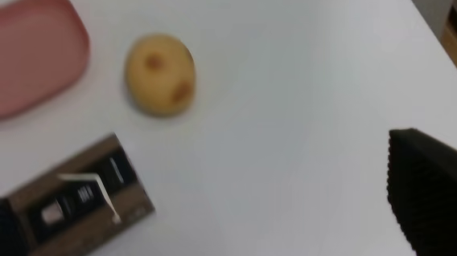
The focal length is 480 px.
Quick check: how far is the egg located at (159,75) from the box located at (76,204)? ~11.2 cm
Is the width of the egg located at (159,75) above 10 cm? Nope
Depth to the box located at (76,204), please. ~34.2 cm
